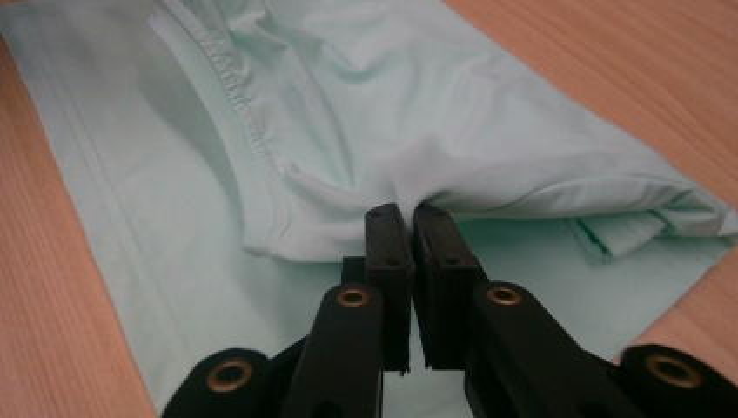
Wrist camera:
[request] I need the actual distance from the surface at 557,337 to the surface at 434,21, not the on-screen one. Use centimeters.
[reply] 22.2
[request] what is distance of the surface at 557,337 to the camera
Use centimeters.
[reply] 5.9
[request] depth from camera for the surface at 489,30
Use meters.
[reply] 0.233
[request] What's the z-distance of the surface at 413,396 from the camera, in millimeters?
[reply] 140
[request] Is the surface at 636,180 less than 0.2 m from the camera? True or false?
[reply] true
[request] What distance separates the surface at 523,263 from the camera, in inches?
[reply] 6.5
